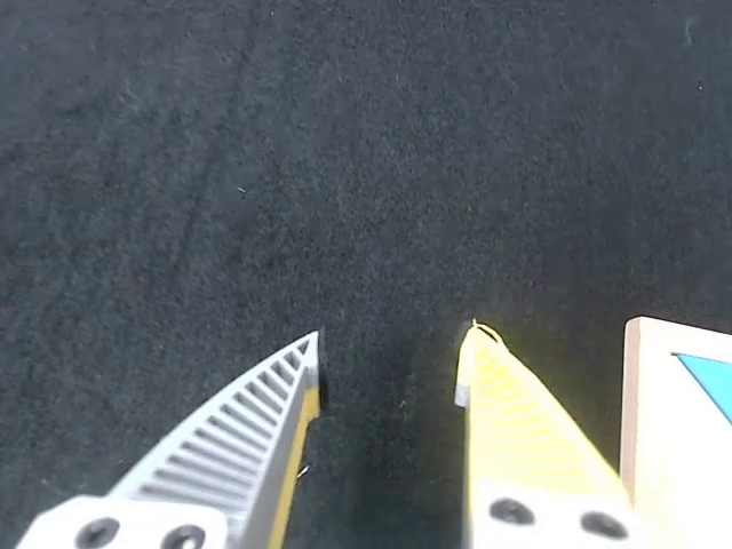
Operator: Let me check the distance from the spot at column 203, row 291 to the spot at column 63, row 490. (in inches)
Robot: around 2.7 inches
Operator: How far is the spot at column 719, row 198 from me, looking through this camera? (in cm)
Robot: around 19.3 centimetres
